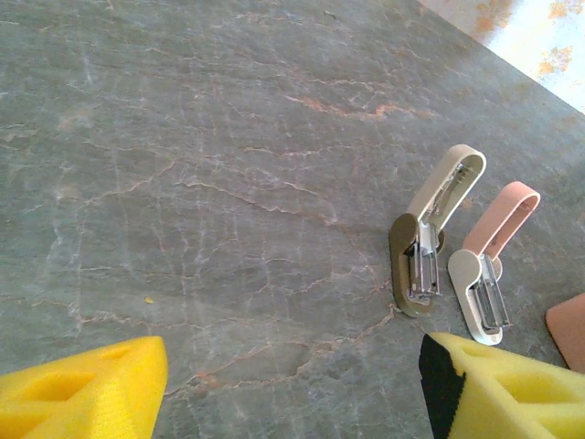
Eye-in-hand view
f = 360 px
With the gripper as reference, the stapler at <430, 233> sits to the right.
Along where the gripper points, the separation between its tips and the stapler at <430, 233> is 6 in.
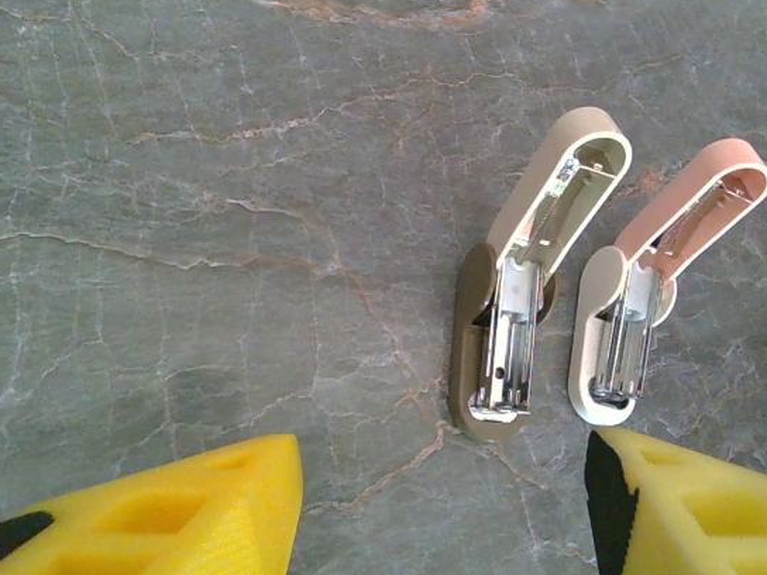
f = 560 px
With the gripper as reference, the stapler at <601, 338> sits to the right.
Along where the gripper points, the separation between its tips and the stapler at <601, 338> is 4 in.
